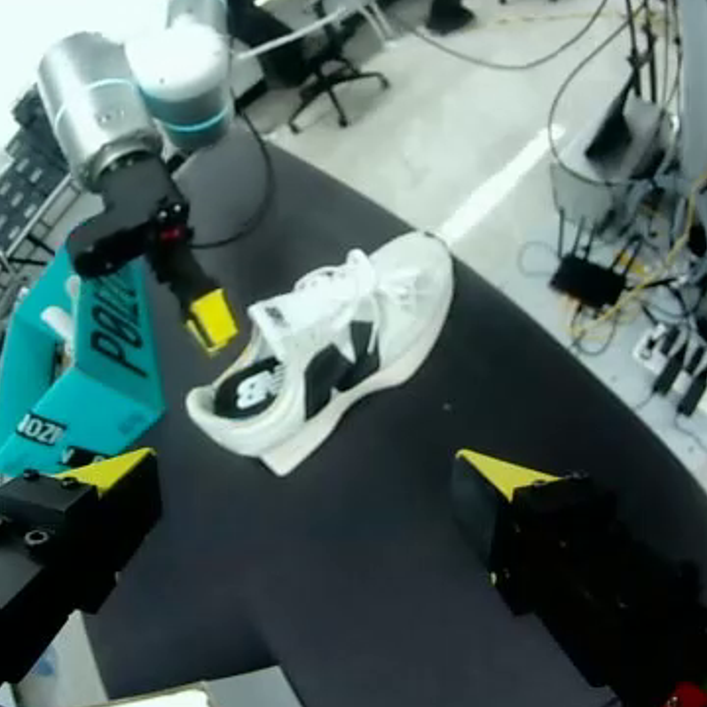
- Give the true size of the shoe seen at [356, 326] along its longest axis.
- 28.2 centimeters.
